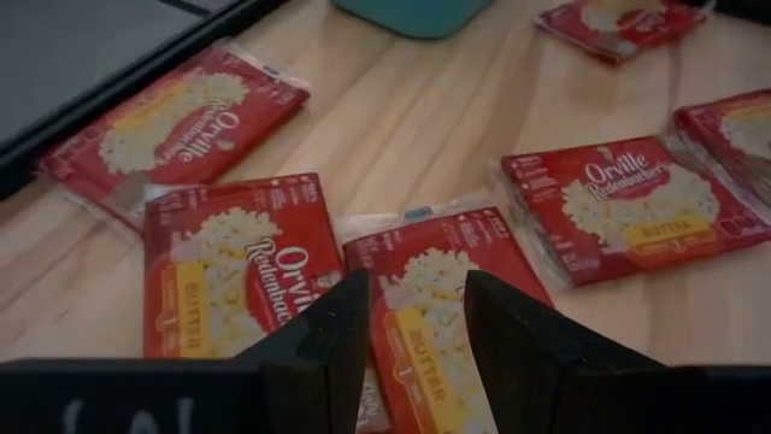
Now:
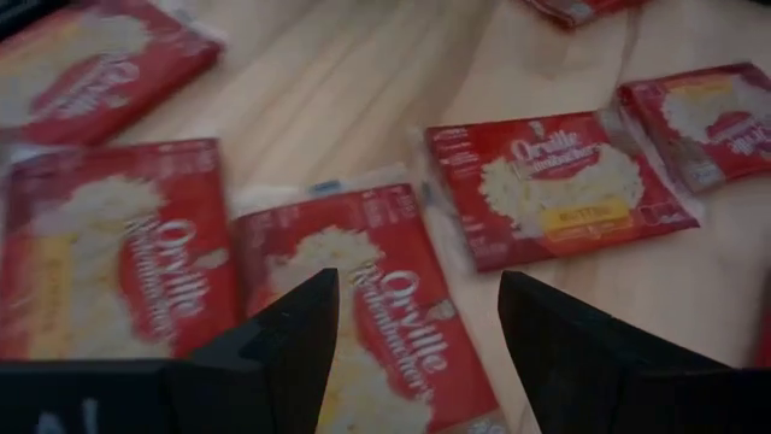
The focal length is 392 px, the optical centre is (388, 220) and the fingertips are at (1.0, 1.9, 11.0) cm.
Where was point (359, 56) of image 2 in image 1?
[428, 98]
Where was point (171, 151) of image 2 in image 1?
[279, 185]
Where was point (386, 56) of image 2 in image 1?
[451, 96]
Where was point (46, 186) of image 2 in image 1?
[178, 219]
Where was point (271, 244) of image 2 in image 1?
[380, 265]
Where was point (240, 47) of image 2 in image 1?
[323, 94]
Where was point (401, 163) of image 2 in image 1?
[485, 189]
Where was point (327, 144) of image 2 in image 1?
[412, 175]
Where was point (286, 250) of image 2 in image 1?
[394, 270]
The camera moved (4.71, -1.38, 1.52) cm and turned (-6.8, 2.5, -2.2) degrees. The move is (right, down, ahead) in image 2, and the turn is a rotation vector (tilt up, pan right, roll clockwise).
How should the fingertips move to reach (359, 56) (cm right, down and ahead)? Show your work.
Same point in image 1: (428, 98)
Lens distortion: small
Corrected for the turn = (428, 98) rotated by (6.8, -2.5, 2.2) degrees = (418, 47)
Shift in x = 418 - 359 = 59 px
Pixels from centre = 418 - 388 = 30 px
Depth = (focal length * move right - pixels from centre * move ahead) / shift = (392 * 4.71 - 30 * 1.52) / 59 = (1846.32 - 45.6) / 59 = 1800.72 / 59 = 30.5 cm
Right of the camera = (x - centre x) * depth / focal length = (359 - 388) * 30.5 / 392 = -2.3 cm
Down from the camera = (y - centre y) * depth / focal length = (56 - 220) * 30.5 / 392 = -12.8 cm
Offset = (right, down, depth) - fingertips = (-2.3, -12.8, 30.5) - (1.0, 1.9, 11.0) = (-3.3, -14.7, 19.5) cm
Between the fingers? no
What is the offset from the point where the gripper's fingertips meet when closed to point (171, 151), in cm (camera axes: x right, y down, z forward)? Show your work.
Same point in image 1: (279, 185)
Lens distortion: small
Corrected for the turn = (279, 185) rotated by (6.8, -2.5, 2.2) degrees = (260, 132)
Shift in x = 260 - 171 = 89 px
Pixels from centre = 260 - 388 = -128 px
Depth = (focal length * move right - pixels from centre * move ahead) / shift = (392 * 4.71 - (-128) * 1.52) / 89 = (1846.32 - (-194.56)) / 89 = 2040.88 / 89 = 22.9 cm
Right of the camera = (x - centre x) * depth / focal length = (171 - 388) * 22.9 / 392 = -12.7 cm
Down from the camera = (y - centre y) * depth / focal length = (151 - 220) * 22.9 / 392 = -4.0 cm
Offset = (right, down, depth) - fingertips = (-12.7, -4.0, 22.9) - (1.0, 1.9, 11.0) = (-13.7, -5.9, 11.9) cm
Between the fingers? no
